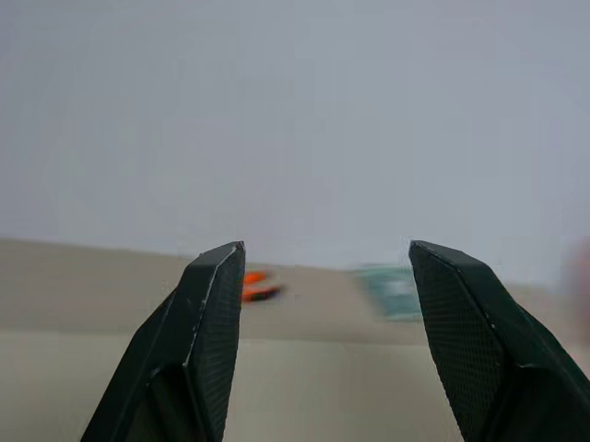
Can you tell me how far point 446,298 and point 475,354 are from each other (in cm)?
1.4

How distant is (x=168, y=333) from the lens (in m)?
0.06

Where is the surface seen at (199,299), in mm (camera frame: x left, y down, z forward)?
(18, 14, 67)

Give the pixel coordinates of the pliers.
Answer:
[253, 294]

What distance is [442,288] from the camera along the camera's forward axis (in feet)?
0.26

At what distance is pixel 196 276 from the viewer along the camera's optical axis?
7.3 centimetres

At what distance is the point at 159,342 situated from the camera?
0.06 meters

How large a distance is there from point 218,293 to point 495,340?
0.169 feet

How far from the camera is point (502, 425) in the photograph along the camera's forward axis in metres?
0.06

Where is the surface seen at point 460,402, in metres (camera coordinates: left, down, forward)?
(-0.033, 0.037, 0.073)

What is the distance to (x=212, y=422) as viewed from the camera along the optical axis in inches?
2.64

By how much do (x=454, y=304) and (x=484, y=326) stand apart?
0.42 inches

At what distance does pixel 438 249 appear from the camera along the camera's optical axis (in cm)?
9.2

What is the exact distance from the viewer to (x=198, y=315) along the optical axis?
0.06m
